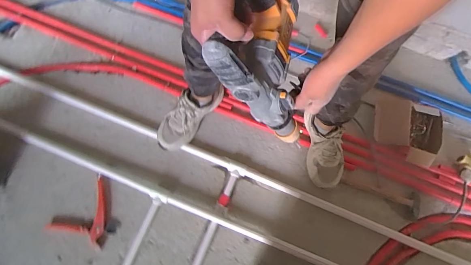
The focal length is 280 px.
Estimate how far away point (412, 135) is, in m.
0.958
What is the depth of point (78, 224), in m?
0.826
